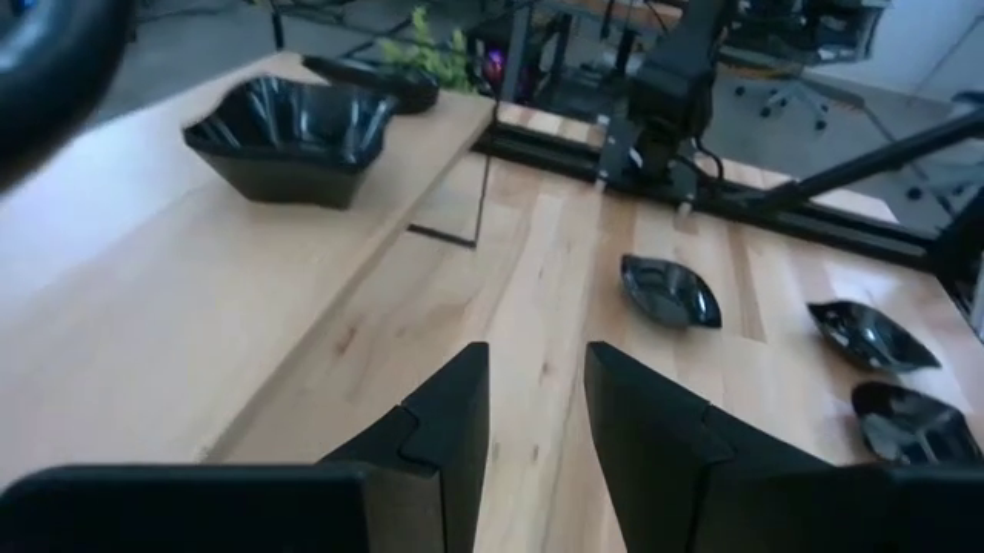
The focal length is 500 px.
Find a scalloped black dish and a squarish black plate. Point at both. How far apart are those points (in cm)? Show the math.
Scalloped black dish: at (668, 289), depth ≈ 45.6 cm
Squarish black plate: at (872, 340), depth ≈ 44.1 cm
Gap across the image ≈ 18.5 cm
Depth gap = 45.6 - 44.1 = 1.5 cm
Total distance = sqrt(gap across the image^2 + depth gap^2) = sqrt(18.5^2 + 1.5^2) = 18.6 cm
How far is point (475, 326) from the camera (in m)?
0.420
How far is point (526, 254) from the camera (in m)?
0.508
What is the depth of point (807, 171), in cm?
272.7
